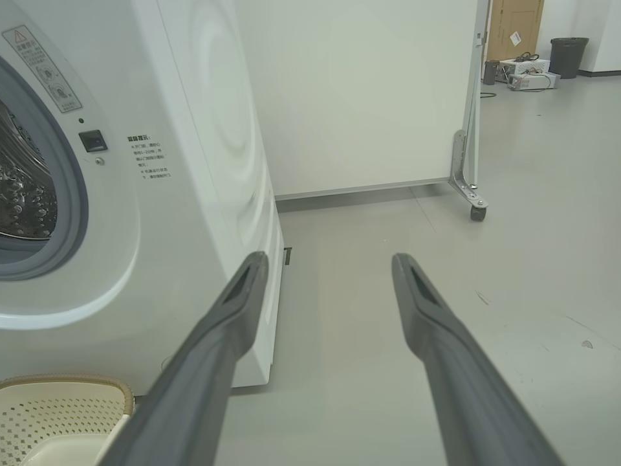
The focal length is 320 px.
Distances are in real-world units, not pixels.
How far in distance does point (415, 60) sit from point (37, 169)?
92.6cm

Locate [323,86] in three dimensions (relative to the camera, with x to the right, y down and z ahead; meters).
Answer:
(0.039, -0.428, 0.918)

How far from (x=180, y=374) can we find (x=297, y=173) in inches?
39.92

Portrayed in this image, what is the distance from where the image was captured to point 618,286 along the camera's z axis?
68.7 cm

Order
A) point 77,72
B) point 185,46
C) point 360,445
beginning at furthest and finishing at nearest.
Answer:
point 360,445 > point 185,46 > point 77,72

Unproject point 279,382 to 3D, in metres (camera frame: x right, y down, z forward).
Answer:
(-0.059, 0.282, 0.594)

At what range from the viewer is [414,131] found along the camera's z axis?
1012mm

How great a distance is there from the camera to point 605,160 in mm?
1243

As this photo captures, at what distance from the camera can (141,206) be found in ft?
1.166

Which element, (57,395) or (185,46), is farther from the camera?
(57,395)

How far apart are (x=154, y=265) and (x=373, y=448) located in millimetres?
421

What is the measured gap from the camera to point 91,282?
438 millimetres

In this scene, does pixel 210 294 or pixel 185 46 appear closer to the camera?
pixel 185 46

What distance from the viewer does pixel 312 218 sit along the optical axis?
3.634 ft

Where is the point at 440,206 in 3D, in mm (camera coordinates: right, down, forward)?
(449, -90, 1082)

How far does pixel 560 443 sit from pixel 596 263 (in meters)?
0.523

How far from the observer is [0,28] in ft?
0.884

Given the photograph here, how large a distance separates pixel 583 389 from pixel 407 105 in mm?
821

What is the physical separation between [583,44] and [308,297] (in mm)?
3458

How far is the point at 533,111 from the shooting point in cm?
192.7

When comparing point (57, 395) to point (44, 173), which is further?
point (57, 395)

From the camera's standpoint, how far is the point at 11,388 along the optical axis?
0.484 meters

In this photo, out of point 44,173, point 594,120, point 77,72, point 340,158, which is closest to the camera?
point 77,72
